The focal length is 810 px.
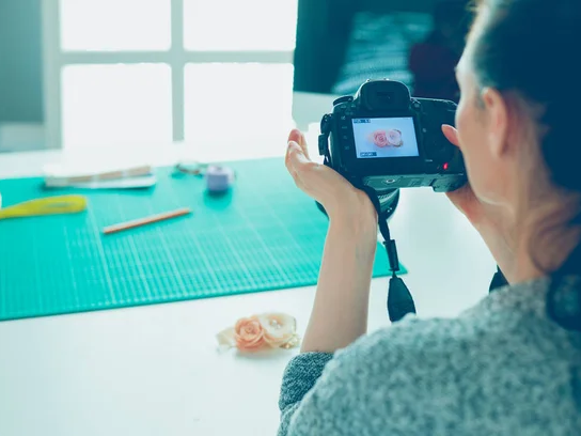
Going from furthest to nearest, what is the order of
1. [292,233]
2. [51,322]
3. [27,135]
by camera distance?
1. [27,135]
2. [292,233]
3. [51,322]

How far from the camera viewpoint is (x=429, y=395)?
1.83ft

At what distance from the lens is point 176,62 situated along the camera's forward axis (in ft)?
9.14

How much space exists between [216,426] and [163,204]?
648 millimetres

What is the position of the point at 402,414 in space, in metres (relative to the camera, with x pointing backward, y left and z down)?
(-0.56, -0.08, 0.14)

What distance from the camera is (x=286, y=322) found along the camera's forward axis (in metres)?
1.07

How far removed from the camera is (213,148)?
1816 millimetres

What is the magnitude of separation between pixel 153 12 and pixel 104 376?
218 cm

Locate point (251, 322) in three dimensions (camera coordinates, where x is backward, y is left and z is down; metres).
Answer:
(-1.04, 0.05, 0.13)

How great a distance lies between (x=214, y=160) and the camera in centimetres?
172

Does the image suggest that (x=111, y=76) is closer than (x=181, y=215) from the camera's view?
No

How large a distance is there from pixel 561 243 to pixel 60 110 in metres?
2.21

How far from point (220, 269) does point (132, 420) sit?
39 cm

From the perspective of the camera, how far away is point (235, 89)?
3.19 meters

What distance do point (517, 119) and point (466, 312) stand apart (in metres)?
0.15

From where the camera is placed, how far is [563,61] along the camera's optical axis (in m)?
0.53

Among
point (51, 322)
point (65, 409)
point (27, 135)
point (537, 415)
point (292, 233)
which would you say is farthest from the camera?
point (27, 135)

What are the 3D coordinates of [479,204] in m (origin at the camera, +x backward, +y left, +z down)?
(-0.95, -0.22, -0.02)

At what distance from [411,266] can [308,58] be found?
51 cm

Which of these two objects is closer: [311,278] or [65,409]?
[65,409]

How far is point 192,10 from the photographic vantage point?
2934 mm

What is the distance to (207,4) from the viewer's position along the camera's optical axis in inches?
117

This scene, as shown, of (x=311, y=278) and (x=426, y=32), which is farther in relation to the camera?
(x=426, y=32)
